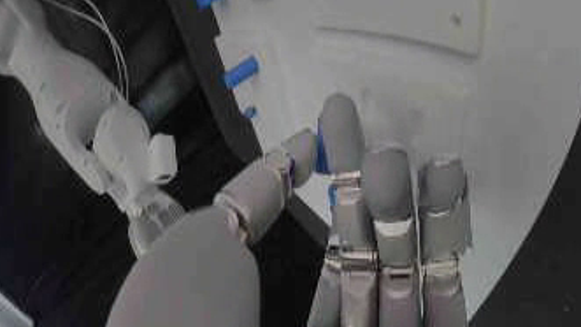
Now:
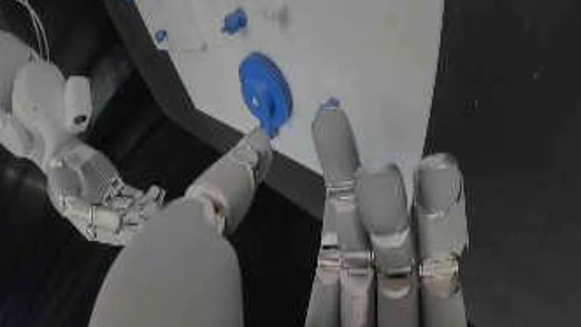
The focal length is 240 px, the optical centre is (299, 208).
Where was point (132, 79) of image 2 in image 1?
[195, 95]
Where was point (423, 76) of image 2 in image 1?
[492, 276]
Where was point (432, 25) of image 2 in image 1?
[509, 255]
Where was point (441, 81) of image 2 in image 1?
[503, 281]
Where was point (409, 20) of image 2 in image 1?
[493, 244]
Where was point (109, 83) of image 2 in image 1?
[173, 94]
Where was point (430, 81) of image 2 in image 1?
[496, 282]
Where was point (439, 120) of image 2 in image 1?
[495, 300]
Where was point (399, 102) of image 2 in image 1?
[468, 279]
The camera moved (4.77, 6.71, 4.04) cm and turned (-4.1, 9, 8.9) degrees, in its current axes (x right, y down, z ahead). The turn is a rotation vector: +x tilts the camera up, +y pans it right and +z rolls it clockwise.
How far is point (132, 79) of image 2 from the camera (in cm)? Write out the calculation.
Match in image 1: (195, 95)
Lens distortion: too large to triangulate
Estimated depth ≈ 100.5 cm
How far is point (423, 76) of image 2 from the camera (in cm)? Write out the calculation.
Match in image 1: (492, 276)
Lens distortion: too large to triangulate
Estimated depth ≈ 11.5 cm
